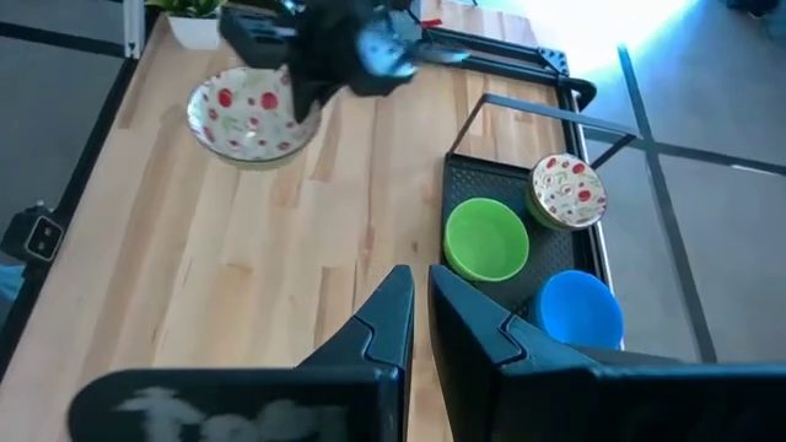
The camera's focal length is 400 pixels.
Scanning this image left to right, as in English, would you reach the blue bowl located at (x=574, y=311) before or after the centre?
after
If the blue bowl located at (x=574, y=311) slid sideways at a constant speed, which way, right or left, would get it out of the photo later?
left
